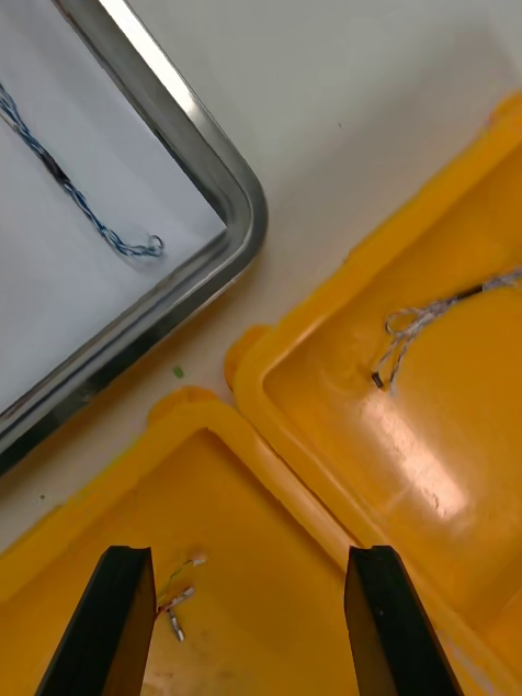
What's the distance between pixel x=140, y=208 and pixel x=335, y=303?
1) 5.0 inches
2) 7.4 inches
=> 1
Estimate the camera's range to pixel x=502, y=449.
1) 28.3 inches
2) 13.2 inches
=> 2
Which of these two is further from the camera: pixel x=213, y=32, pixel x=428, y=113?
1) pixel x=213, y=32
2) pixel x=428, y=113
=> 2
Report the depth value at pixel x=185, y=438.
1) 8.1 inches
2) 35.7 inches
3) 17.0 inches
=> 1
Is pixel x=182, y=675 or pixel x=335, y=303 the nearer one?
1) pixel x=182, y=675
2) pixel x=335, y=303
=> 2
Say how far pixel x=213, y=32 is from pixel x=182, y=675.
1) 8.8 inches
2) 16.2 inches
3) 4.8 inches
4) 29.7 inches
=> 2
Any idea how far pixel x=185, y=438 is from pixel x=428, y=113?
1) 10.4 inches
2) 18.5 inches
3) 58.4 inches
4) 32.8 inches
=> 1
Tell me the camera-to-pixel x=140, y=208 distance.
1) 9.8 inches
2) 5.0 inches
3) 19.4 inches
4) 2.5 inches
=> 1
